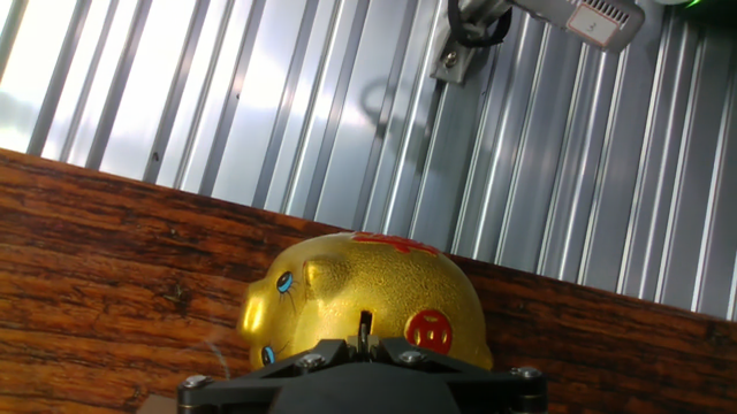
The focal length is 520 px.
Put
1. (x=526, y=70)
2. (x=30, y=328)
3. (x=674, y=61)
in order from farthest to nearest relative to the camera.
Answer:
(x=674, y=61) > (x=526, y=70) > (x=30, y=328)

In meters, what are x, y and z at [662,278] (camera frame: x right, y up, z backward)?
(0.260, -0.069, -0.467)

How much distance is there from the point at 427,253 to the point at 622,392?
0.821ft

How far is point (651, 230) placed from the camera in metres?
0.469

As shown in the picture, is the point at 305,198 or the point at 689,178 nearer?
the point at 305,198

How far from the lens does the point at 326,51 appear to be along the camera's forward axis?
1.382 ft

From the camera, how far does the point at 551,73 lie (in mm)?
462

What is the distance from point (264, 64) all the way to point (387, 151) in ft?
0.390

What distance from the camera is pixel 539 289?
17.31 inches

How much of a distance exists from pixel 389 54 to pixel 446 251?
170 mm

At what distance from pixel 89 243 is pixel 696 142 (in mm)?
523

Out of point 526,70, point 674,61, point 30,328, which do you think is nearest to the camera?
point 30,328

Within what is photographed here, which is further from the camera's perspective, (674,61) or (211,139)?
(674,61)

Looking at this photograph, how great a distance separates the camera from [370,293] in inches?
11.57

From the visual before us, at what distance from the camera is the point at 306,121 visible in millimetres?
413

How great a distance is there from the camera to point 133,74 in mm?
389

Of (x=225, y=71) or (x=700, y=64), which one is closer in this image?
(x=225, y=71)

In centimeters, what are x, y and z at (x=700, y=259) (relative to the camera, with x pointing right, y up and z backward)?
(30.0, -5.2, -47.7)

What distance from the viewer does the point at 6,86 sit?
370 mm

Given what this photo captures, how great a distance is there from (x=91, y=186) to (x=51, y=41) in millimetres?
110

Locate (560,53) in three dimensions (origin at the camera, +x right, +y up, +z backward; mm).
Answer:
(168, 132, -465)

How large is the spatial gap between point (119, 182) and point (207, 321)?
12.0 cm

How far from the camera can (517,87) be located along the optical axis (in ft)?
1.489
